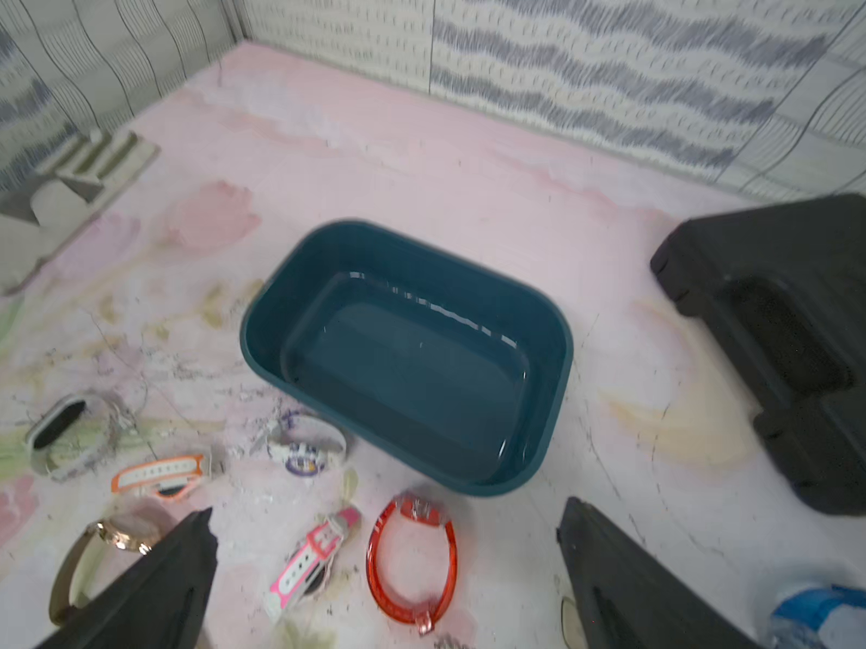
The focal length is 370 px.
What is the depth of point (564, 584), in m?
0.256
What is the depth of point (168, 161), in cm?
50.1
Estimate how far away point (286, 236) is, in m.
0.425
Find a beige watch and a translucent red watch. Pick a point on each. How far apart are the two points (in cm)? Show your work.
Beige watch: at (124, 531), depth ≈ 28.1 cm
Translucent red watch: at (422, 615), depth ≈ 25.0 cm
Difference across the image ≈ 22.8 cm
Depth difference = 28.1 - 25.0 = 3.1 cm
Total distance = sqrt(difference across the image^2 + depth difference^2) = sqrt(22.8^2 + 3.1^2) = 23.0 cm
